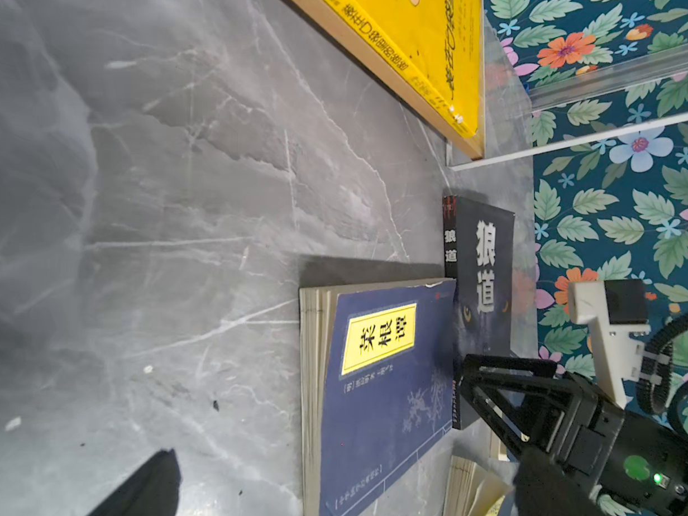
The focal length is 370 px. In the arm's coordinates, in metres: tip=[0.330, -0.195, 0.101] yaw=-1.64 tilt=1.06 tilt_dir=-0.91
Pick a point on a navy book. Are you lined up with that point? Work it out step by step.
Navy book: pixel (381, 406)
Going straight down, the gripper lands at: (164, 422)
Gap right in the picture ≈ 0.140 m
Gap up in the picture ≈ -0.016 m (as if seen from straight overhead; perspective puts the point's pixel above the landing spot)
Picture right, in the arm's axes = (cos(yaw), sin(yaw)) = (cos(-1.64), sin(-1.64)) = (-0.069, -0.998)
Picture up, in the arm's axes = (-sin(yaw), cos(yaw)) = (0.998, -0.069)
Move = gap right · picture right + gap up · picture up = 0.140 · (-0.069, -0.998) + (-0.016) · (0.998, -0.069) = (-0.026, -0.139) m
Goal = tip + move = (0.330, -0.195) + (-0.026, -0.139) = (0.304, -0.334) m
Length of the move = √((-0.026)² + (-0.139)²) = 0.141 m
Lined up (within 0.02 m)? 0.141 ≥ 0.02, so no
